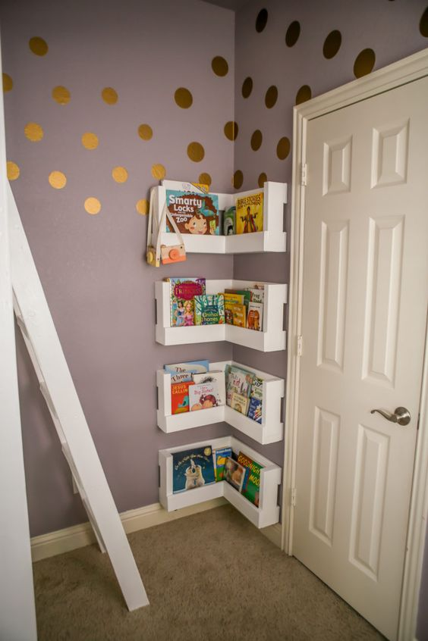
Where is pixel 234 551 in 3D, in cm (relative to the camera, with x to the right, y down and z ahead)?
(11, 121, 222)

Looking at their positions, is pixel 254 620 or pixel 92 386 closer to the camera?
pixel 254 620

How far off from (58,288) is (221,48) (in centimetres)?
154

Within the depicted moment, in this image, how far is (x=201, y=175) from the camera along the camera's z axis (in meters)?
2.32

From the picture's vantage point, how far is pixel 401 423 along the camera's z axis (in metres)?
1.55

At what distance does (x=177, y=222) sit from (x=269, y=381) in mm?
923

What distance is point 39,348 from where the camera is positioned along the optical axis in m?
1.51

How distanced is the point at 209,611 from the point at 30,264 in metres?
1.63

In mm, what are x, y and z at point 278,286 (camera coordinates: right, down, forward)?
(305, -164, 2021)

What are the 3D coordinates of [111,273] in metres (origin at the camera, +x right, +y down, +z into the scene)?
(-0.52, -0.24, 2.14)

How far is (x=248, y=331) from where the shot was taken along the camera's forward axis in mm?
2141

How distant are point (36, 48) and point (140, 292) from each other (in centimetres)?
117

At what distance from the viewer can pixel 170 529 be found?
240 cm

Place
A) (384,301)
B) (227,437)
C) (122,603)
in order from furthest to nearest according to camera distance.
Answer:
(227,437) → (122,603) → (384,301)

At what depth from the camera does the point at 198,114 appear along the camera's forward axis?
226 cm

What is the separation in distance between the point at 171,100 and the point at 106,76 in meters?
0.34

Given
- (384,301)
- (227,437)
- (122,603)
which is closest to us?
(384,301)

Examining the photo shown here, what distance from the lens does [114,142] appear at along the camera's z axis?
2061 mm

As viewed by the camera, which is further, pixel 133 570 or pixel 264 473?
pixel 264 473

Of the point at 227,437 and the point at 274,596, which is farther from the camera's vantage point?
the point at 227,437

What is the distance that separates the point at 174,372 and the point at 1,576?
1.31 meters

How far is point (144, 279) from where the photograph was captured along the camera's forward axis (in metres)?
2.22

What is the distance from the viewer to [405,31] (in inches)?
56.4
